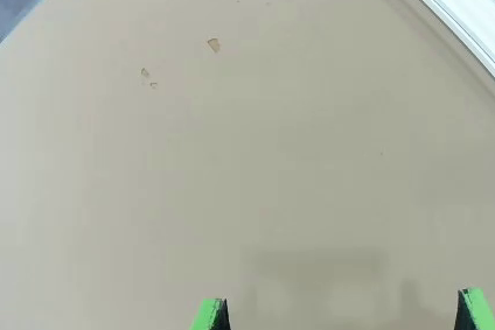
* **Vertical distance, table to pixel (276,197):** 0.0 cm.
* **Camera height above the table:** 25.3 cm.
